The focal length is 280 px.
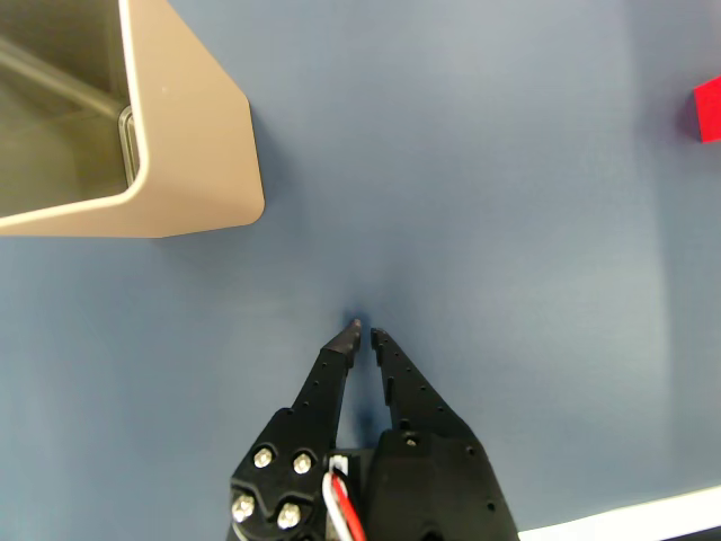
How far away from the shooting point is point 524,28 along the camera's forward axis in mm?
134

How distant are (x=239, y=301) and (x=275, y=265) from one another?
0.091ft

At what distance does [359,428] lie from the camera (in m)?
0.150

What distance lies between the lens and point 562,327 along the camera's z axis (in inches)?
5.46

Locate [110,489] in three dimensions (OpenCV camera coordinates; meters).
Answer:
(-0.140, 0.127, 0.158)

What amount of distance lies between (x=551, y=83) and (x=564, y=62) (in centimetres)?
1.2

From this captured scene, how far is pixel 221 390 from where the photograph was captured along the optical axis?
0.151 m

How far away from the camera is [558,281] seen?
0.453ft

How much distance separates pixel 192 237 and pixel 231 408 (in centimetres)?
9.5

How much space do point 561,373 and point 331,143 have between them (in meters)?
0.165

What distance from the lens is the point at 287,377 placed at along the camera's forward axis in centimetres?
14.8

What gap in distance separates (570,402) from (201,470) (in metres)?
0.200

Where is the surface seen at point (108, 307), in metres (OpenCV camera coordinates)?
(-0.136, 0.020, 0.154)

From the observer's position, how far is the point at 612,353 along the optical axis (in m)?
0.138

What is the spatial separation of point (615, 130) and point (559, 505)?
0.192 metres

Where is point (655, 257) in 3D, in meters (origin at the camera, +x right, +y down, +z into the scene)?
(0.149, -0.006, 0.135)

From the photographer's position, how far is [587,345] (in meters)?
0.138

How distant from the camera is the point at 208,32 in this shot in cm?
14.4
